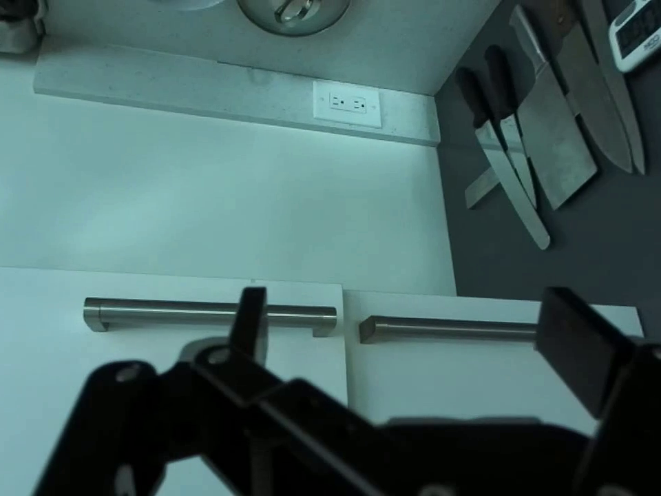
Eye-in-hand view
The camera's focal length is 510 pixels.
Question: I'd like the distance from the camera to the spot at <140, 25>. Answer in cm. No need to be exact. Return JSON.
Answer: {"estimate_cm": 76}

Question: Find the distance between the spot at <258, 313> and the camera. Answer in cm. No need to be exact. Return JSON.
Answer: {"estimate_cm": 14}

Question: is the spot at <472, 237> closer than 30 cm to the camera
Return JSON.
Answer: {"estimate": false}

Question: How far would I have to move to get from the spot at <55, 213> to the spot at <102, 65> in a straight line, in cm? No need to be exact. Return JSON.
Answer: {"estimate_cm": 25}

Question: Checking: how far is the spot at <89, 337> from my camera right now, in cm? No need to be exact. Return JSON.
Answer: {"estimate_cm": 35}

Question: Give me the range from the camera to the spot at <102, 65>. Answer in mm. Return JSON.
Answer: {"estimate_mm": 779}

